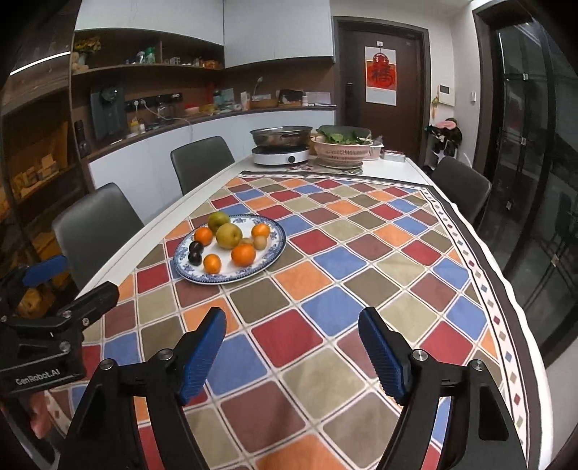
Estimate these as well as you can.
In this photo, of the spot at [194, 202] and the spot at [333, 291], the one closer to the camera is the spot at [333, 291].
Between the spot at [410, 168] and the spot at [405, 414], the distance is 103.8 cm.
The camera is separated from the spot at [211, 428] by 16.0 cm.
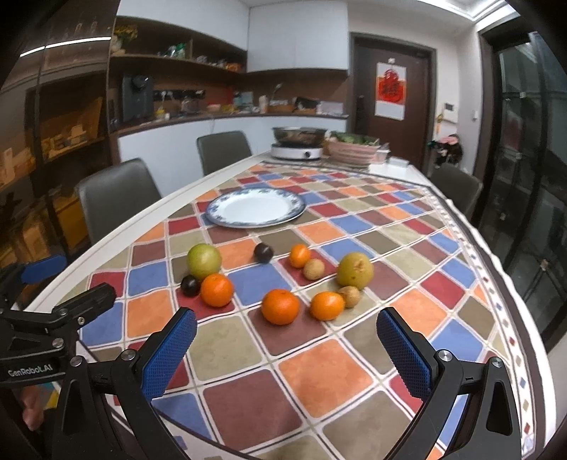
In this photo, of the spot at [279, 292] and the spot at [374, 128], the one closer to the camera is the spot at [279, 292].
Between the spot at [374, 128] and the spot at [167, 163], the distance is 210.2 cm.
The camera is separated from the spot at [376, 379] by 16.4 cm.
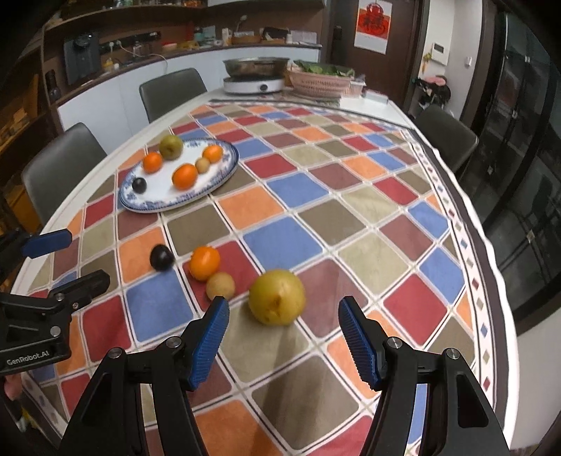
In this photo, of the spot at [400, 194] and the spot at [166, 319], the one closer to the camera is the spot at [166, 319].
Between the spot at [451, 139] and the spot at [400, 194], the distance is 43.5 cm.
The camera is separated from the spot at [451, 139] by 46.5 cm.
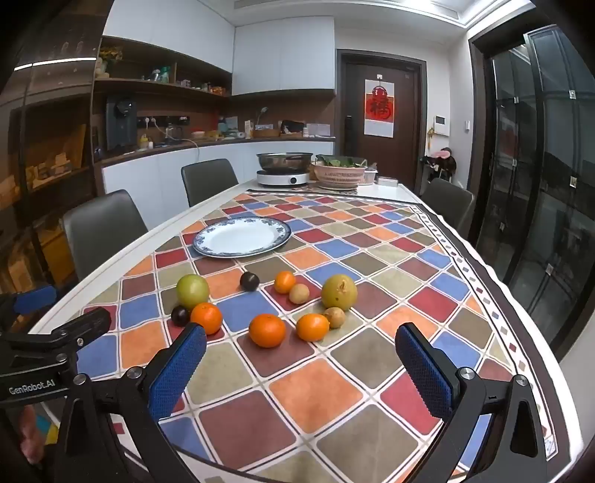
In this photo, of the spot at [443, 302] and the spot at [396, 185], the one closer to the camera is the spot at [443, 302].
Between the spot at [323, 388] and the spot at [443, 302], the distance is 23.2 cm.
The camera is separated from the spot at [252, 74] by 164.5 cm.
